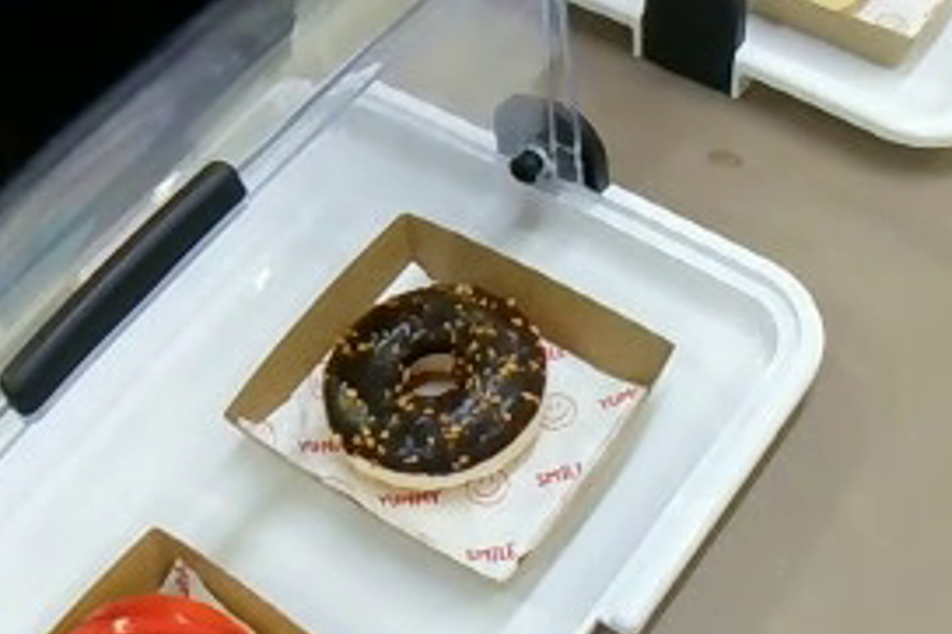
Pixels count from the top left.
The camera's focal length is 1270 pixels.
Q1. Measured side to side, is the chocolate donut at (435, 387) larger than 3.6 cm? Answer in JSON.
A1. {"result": true}

